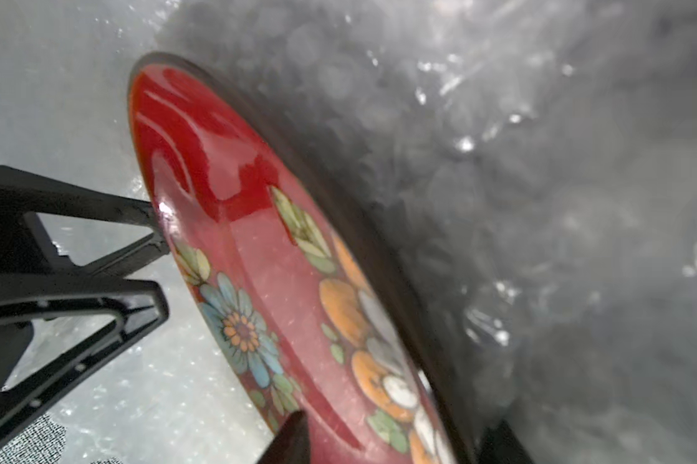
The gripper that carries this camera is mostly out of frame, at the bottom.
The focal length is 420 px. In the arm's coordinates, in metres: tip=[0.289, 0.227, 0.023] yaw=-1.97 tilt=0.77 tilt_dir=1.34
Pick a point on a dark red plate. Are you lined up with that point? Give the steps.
Dark red plate: pixel (240, 252)
Going straight down, the gripper lands at: (421, 416)
Offset right in the image ≈ -0.075 m
Offset up in the image ≈ 0.006 m
Image right, in the arm's axes = (cos(yaw), sin(yaw)) = (cos(-1.97), sin(-1.97)) = (-0.389, -0.921)
Image up, in the arm's axes = (-sin(yaw), cos(yaw)) = (0.921, -0.389)
Move = offset right × image right + offset up × image up = -0.075 × (-0.389, -0.921) + 0.006 × (0.921, -0.389) = (0.035, 0.067) m
New position = tip + move = (0.289, 0.227) + (0.035, 0.067) = (0.324, 0.294) m
Distance to move = √(0.035² + 0.067²) = 0.076 m
Lined up (within 0.02 m)? 0.076 ≥ 0.02, so no
